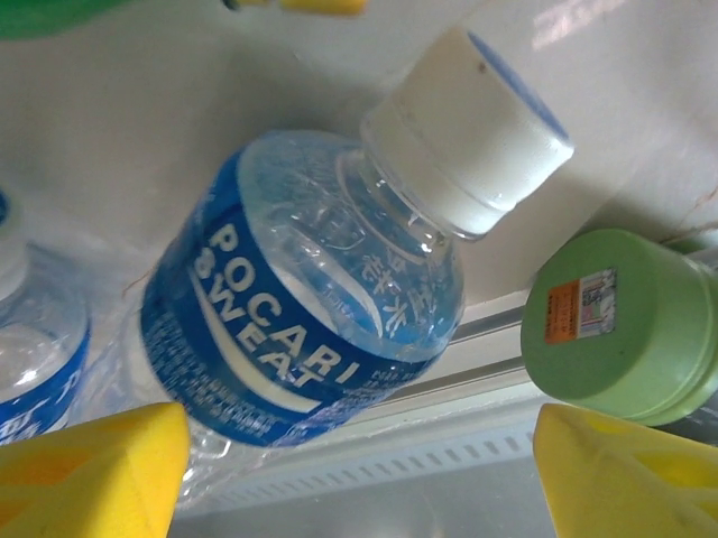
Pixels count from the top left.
Query: Going straight to the blue Pocari Sweat bottle located at [303, 324] from the green cap located at [623, 324], does the wrist move toward the image's left or right side?
Result: left
Query: To switch this shot from landscape to portrait, suppose you rotate it a quarter turn to the left, counterclockwise. Would the green cap located at [623, 324] then sit above or below the blue Pocari Sweat bottle located at [303, 324]?
Result: above
Query: Which of the green cap located at [623, 324] or the blue Pocari Sweat bottle located at [303, 324] could a straight wire from the camera reach only using the longer length?
Result: the green cap
